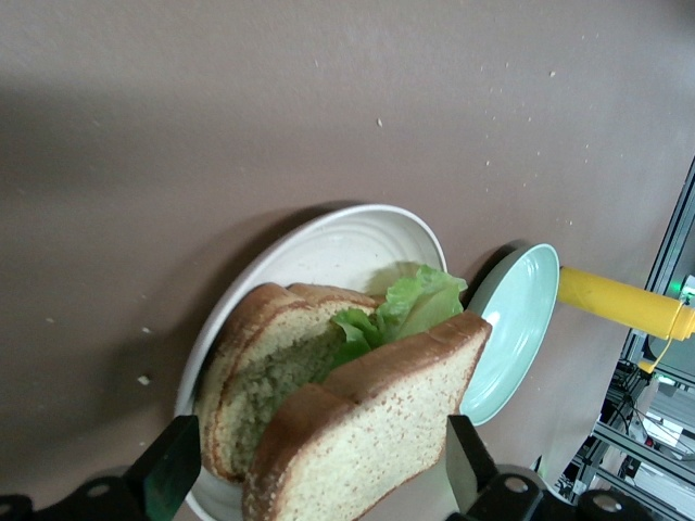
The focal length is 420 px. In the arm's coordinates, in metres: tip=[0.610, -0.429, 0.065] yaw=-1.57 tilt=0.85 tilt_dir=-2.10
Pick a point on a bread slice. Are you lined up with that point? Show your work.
Bread slice: at (351, 436)
Spot straight below the gripper: (324, 424)
Error right in the picture ≈ 0.009 m
Error up in the picture ≈ -0.010 m
Picture right, in the arm's axes = (cos(yaw), sin(yaw)) = (cos(-1.57), sin(-1.57)) = (0.001, -1.000)
Picture up, in the arm's axes = (-sin(yaw), cos(yaw)) = (1.000, 0.001)
Move = error right × picture right + error up × picture up = 0.009 × (0.001, -1.000) + (-0.010) × (1.000, 0.001) = (-0.010, -0.009) m
Target = tip + move = (0.610, -0.429) + (-0.010, -0.009) = (0.600, -0.438) m
Length of the move = √((-0.010)² + (-0.009)²) = 0.013 m
Lined up (within 0.02 m)? 0.013 < 0.02, so yes
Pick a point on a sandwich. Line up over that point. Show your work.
Sandwich: at (331, 385)
Spot straight below the gripper: (324, 424)
Error right in the picture ≈ 0.012 m
Error up in the picture ≈ 0.005 m
Picture right, in the arm's axes = (cos(yaw), sin(yaw)) = (cos(-1.57), sin(-1.57)) = (0.001, -1.000)
Picture up, in the arm's axes = (-sin(yaw), cos(yaw)) = (1.000, 0.001)
Move = error right × picture right + error up × picture up = 0.012 × (0.001, -1.000) + 0.005 × (1.000, 0.001) = (0.005, -0.012) m
Target = tip + move = (0.610, -0.429) + (0.005, -0.012) = (0.615, -0.441) m
Length of the move = √(0.005² + (-0.012)²) = 0.013 m
Already lined up (within 0.02 m)? 0.013 < 0.02, so yes
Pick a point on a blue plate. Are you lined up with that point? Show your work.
Blue plate: at (515, 297)
Spot straight below the gripper: (324, 424)
Error right in the picture ≈ 0.326 m
Error up in the picture ≈ -0.115 m (measured in the arm's xy plane; from this camera angle, the point appears above the landing spot)
Picture right, in the arm's axes = (cos(yaw), sin(yaw)) = (cos(-1.57), sin(-1.57)) = (0.001, -1.000)
Picture up, in the arm's axes = (-sin(yaw), cos(yaw)) = (1.000, 0.001)
Move = error right × picture right + error up × picture up = 0.326 × (0.001, -1.000) + (-0.115) × (1.000, 0.001) = (-0.115, -0.326) m
Target = tip + move = (0.610, -0.429) + (-0.115, -0.326) = (0.495, -0.755) m
Length of the move = √((-0.115)² + (-0.326)²) = 0.346 m
Lined up (within 0.02 m)? 0.346 ≥ 0.02, so no
